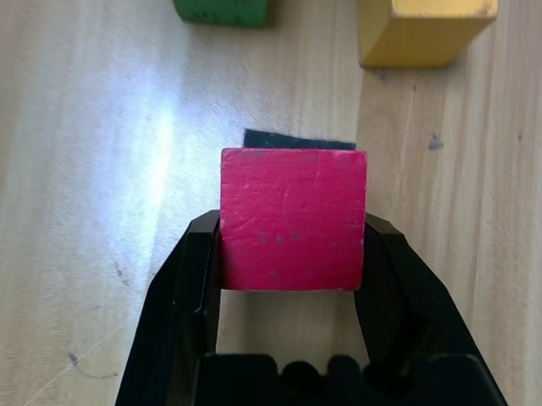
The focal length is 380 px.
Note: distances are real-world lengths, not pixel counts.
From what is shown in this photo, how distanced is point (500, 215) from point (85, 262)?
17.8 centimetres

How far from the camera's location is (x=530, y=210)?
0.17 m

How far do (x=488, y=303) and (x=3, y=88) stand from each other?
230 mm

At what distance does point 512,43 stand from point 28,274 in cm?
23.7

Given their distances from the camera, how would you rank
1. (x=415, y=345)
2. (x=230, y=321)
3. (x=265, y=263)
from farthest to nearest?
(x=230, y=321) > (x=265, y=263) > (x=415, y=345)

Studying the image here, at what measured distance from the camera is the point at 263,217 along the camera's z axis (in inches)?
4.29

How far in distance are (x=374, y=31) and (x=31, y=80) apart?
0.491ft

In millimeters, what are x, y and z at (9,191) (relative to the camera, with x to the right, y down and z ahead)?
(-113, -5, 156)

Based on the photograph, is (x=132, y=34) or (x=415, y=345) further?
(x=132, y=34)

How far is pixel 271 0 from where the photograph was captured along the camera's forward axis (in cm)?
17.3

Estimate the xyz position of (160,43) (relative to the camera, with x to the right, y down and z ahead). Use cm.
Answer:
(-5.0, -7.2, 16.7)

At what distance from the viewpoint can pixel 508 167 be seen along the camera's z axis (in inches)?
6.63

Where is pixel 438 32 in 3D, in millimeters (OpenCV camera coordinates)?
(63, -65, 145)

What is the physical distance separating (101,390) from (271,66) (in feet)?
0.51

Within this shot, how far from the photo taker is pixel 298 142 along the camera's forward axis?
165 millimetres

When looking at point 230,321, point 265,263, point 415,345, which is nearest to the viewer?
point 415,345

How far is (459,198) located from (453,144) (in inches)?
0.95

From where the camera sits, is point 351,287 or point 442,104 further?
point 442,104

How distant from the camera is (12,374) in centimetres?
14.7

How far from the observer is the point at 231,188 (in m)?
0.11

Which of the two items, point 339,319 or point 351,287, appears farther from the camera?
point 339,319

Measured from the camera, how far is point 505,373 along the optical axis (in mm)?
157

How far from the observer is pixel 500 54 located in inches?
6.87
